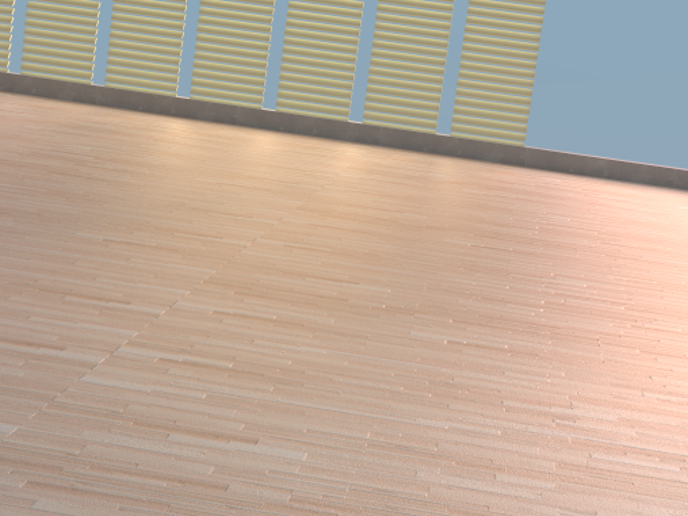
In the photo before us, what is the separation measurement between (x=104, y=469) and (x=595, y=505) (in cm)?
101

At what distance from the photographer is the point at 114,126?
7.73 meters

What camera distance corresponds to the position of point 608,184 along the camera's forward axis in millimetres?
8053

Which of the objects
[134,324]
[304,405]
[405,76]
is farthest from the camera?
[405,76]

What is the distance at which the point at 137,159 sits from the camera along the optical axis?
21.3 ft

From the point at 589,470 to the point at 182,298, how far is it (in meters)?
1.53

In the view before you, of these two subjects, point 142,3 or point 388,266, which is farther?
point 142,3

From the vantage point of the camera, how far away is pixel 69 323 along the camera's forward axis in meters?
3.39

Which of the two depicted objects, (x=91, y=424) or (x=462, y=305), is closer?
(x=91, y=424)

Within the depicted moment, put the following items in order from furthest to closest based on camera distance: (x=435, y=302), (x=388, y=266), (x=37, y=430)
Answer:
(x=388, y=266) > (x=435, y=302) > (x=37, y=430)

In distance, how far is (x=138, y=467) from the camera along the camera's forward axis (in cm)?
247

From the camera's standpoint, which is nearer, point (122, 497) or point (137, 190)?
point (122, 497)

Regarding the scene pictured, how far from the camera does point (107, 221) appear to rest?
4796 mm

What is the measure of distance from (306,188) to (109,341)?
306 centimetres

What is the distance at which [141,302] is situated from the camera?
3682 mm

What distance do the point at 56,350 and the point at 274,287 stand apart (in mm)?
1062

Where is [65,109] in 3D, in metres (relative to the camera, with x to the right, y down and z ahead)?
(-1.91, -1.03, 8.34)

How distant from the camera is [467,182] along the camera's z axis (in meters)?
7.28

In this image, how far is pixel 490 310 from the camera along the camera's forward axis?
4.12 m

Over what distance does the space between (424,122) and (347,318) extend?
194 inches

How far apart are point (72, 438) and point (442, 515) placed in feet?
2.59

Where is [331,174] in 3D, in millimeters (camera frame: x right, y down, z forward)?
(-73, -482, 6878)

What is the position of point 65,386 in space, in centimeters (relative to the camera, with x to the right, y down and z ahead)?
(-65, 30, 288)
